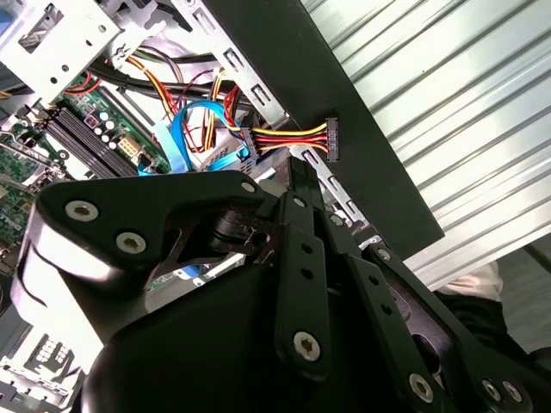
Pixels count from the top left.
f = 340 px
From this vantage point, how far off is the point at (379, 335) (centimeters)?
8 cm
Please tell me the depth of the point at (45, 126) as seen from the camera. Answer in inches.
13 in
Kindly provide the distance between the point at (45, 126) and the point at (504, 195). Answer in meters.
0.53 m
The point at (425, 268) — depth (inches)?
19 in
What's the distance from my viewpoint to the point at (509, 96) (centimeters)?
36 cm
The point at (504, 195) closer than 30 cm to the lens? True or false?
false
